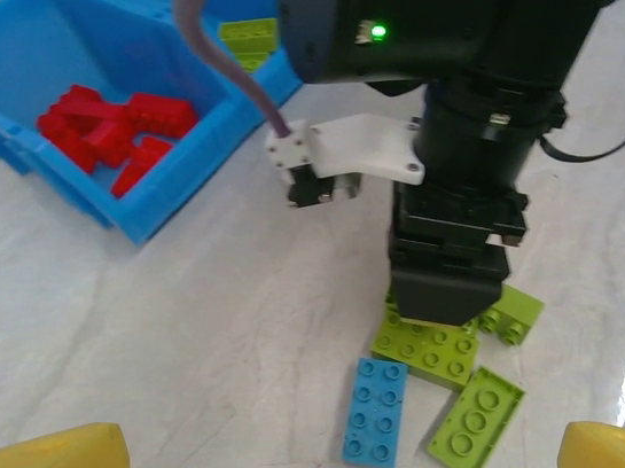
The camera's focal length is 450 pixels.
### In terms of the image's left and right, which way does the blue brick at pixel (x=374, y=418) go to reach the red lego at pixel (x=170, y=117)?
left

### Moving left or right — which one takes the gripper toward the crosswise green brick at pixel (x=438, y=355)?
right

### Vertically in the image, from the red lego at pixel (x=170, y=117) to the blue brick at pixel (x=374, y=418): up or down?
down

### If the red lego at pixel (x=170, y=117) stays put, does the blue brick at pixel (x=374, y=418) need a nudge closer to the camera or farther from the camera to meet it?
farther

